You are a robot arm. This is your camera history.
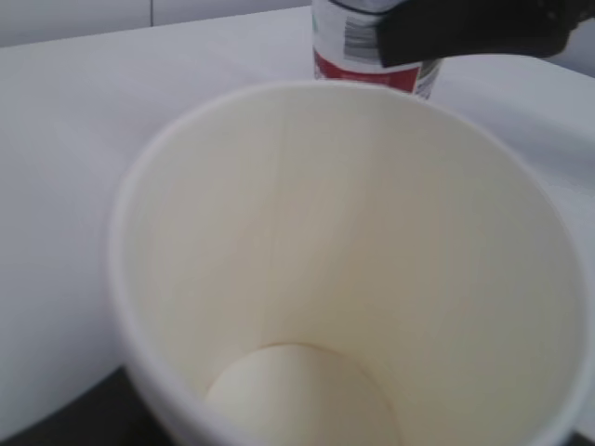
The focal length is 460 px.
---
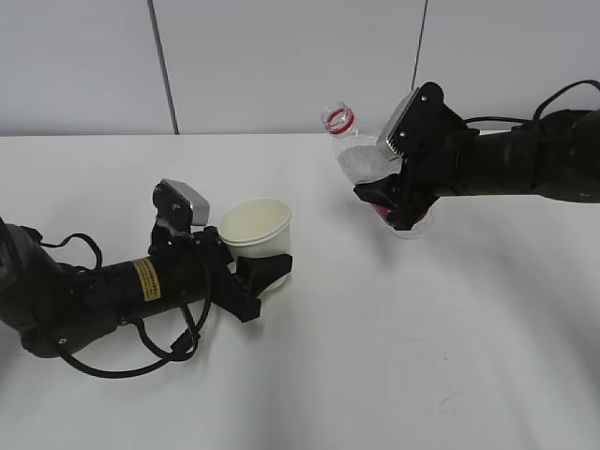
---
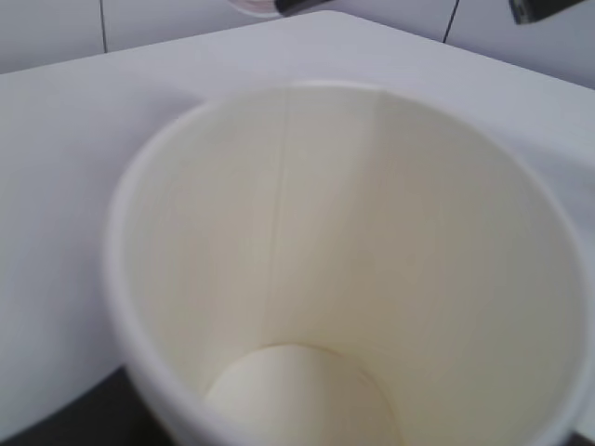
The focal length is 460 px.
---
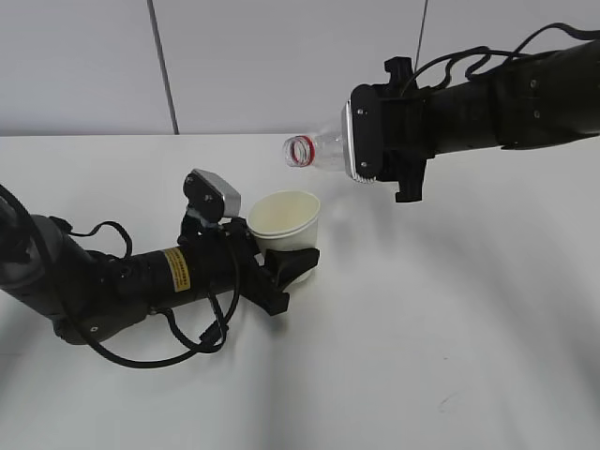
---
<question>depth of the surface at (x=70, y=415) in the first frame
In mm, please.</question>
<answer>72 millimetres</answer>
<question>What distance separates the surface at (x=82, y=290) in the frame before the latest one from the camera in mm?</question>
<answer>180 millimetres</answer>
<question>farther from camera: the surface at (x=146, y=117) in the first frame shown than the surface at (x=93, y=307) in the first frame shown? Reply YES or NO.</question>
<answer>YES</answer>
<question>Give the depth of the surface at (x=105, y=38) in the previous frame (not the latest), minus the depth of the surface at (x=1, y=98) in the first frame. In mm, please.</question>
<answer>116 millimetres</answer>
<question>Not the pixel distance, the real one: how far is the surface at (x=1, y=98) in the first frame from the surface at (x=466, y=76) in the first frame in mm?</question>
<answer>389 millimetres</answer>
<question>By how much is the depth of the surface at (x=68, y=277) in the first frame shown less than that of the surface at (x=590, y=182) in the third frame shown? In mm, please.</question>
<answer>150 millimetres</answer>
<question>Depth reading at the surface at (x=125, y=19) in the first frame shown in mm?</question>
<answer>390 millimetres</answer>
